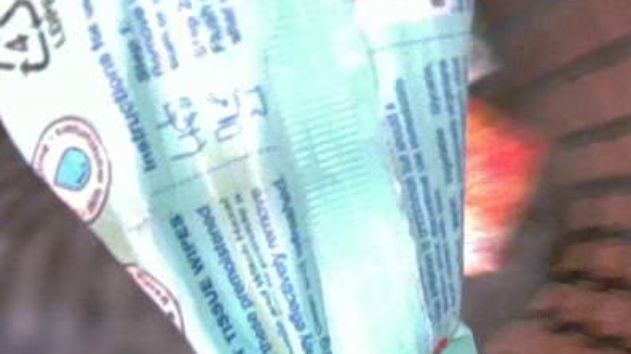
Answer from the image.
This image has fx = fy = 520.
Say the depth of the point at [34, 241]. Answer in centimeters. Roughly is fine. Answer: about 24 centimeters
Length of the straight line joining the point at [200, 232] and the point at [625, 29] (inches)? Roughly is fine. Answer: about 8 inches
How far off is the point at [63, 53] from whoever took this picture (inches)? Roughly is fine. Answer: about 3 inches
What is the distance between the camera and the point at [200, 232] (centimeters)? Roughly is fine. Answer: about 8 centimeters
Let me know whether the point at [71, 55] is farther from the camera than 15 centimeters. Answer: no
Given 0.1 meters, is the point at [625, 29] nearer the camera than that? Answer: no
